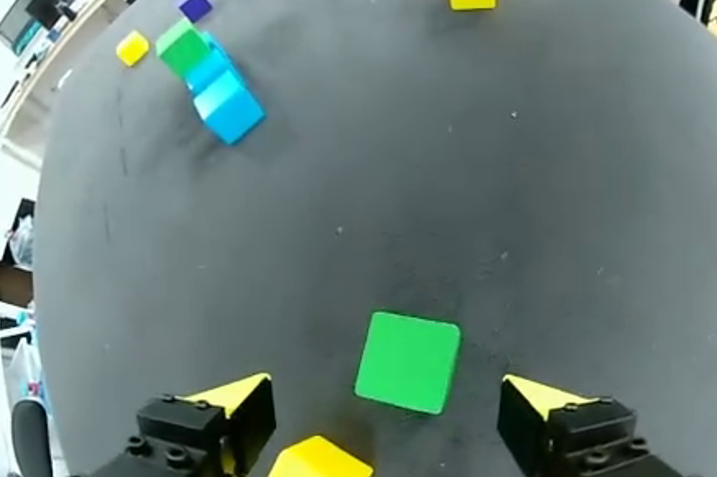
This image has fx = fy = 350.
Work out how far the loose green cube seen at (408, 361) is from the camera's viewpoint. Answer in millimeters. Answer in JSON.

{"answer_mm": 107}

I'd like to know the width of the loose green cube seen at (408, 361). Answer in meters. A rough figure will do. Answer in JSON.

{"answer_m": 0.03}

